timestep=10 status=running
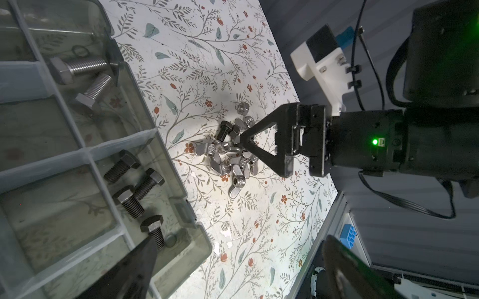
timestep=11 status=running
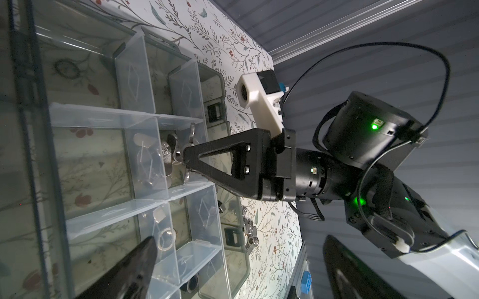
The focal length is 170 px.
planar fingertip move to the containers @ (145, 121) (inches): 3.4 to the left and 1.5 up
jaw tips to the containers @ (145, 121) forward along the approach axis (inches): 3.6
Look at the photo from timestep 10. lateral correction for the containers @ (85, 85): left
